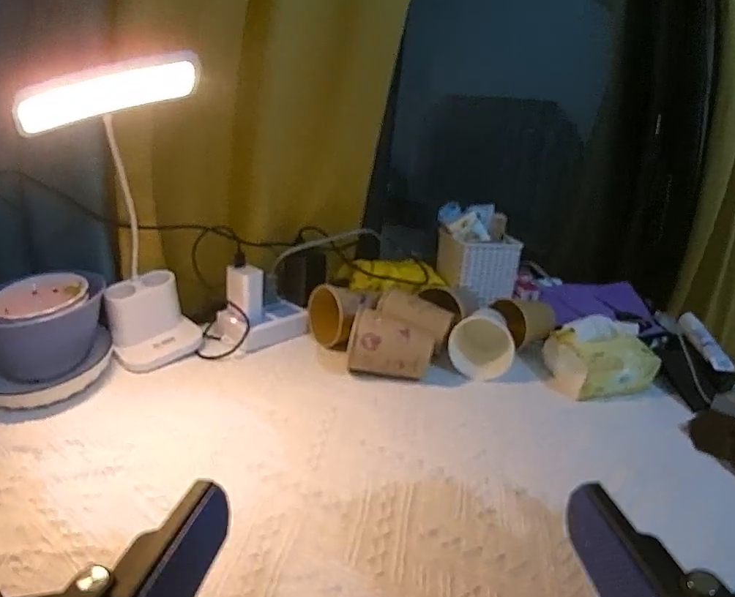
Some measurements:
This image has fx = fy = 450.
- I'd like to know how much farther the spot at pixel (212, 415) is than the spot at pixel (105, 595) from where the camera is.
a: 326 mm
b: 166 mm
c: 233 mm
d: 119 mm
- a
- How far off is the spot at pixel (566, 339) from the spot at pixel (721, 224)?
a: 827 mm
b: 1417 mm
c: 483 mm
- a
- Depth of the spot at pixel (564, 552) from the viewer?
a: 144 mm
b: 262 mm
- b
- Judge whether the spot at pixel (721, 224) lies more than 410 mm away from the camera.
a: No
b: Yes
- b
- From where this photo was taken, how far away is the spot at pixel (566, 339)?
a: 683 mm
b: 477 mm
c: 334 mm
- b
